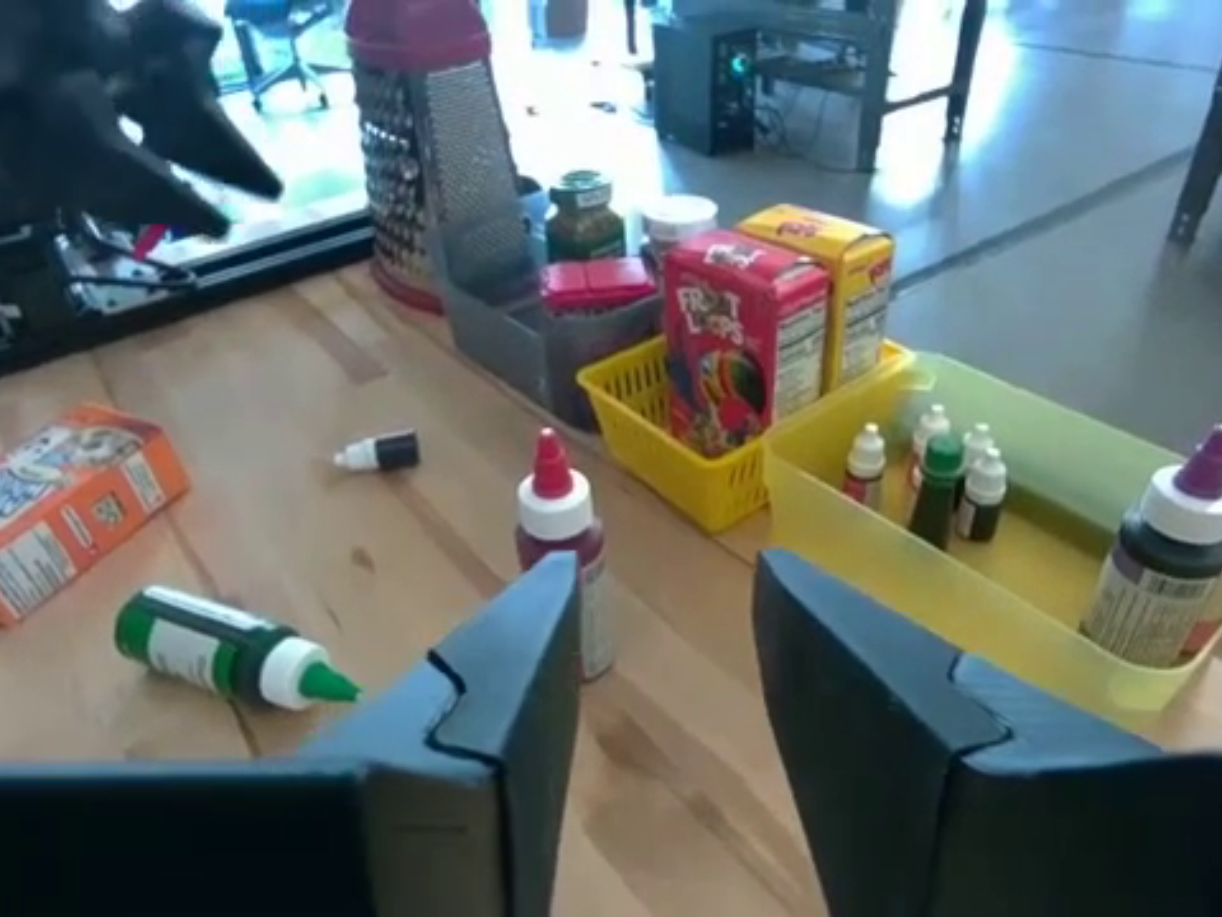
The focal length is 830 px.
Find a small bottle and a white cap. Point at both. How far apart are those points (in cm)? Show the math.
Small bottle: pixel (199, 640), depth ≈ 34.2 cm
White cap: pixel (296, 653), depth ≈ 33.8 cm
Gap in the image plane ≈ 4.2 cm
Depth gap = 34.2 - 33.8 = 0.4 cm
Distance = √(gap in the image plane² + depth gap²) = √(4.2² + 0.4²) = 4.2 cm
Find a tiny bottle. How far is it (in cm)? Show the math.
Position in the image: (986, 475)
Opposite edges: (973, 541), (992, 446)
Apparent span = √((992 - 973)² + (541 - 446)²) = 97 px
True span ≈ 4.8 cm
Depth = focal length · true span / apparent span = 830 · 4.8 / 97 = 41.1 cm
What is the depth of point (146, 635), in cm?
35.1
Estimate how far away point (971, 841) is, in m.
0.059
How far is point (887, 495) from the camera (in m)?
0.427
